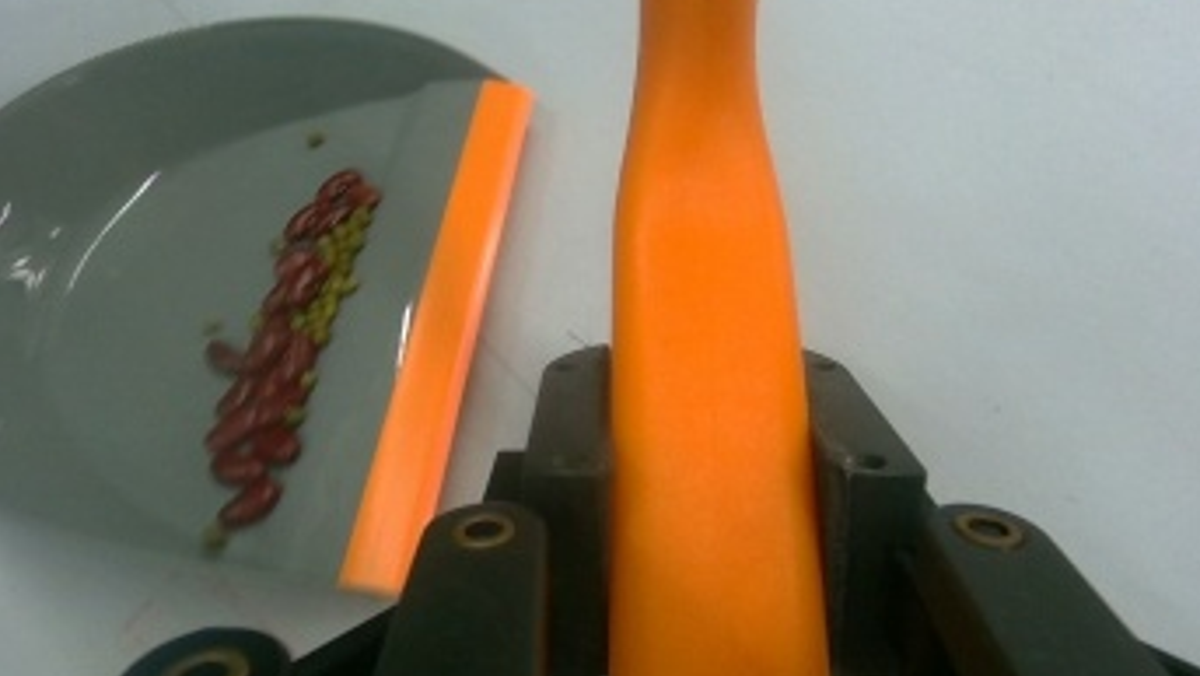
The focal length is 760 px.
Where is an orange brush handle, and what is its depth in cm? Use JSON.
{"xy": [718, 674], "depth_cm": 7.3}
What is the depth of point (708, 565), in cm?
7.8
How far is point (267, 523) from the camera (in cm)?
19.9
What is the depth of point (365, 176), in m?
0.252
